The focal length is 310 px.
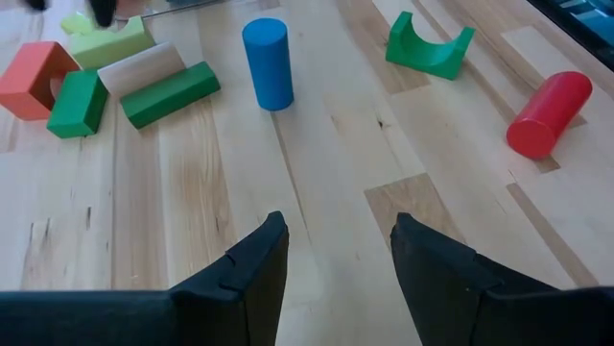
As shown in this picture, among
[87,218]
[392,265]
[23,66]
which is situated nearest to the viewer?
[392,265]

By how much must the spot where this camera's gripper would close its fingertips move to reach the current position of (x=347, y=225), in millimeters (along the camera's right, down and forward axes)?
(14, 12, 85)

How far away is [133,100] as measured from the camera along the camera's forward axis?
0.240 metres

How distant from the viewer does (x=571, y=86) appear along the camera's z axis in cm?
20.7

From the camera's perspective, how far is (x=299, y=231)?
0.194m

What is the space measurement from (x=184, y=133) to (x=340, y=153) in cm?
12.0

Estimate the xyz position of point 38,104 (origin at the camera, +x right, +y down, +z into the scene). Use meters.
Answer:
(-0.211, -0.056, 0.239)

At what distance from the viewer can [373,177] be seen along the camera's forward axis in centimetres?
21.1

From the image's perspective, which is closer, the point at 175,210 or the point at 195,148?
the point at 175,210

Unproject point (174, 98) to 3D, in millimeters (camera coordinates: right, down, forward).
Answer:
(-107, -61, 243)

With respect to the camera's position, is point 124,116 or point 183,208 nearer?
point 183,208

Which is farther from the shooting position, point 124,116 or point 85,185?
point 124,116

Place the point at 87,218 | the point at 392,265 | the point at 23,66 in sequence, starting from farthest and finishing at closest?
the point at 23,66, the point at 87,218, the point at 392,265

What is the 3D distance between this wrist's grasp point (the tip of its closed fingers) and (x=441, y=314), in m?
0.045

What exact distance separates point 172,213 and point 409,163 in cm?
16.3

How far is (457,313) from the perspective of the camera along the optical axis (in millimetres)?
66

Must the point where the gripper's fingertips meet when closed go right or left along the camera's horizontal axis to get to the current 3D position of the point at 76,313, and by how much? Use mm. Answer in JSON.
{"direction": "left", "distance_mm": 37}

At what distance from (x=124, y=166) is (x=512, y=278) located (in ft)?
0.796

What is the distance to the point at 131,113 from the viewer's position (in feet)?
0.768

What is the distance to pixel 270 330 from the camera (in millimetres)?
79

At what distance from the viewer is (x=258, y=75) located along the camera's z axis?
0.218 metres

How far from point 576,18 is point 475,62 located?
0.383 ft

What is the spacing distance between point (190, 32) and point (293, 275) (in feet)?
0.842

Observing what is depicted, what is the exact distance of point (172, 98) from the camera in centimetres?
24.2

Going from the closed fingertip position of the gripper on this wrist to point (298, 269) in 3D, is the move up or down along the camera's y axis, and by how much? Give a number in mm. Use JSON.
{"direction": "down", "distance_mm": 36}

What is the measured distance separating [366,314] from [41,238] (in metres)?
0.211

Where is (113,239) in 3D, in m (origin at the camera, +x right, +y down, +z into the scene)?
(-0.126, 0.041, 0.197)
